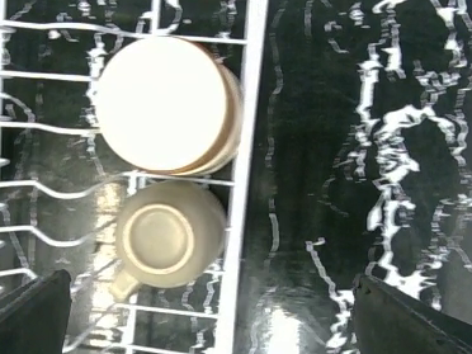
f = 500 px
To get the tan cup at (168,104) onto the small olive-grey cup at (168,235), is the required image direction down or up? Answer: down
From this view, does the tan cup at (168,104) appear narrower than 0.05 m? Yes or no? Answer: No.
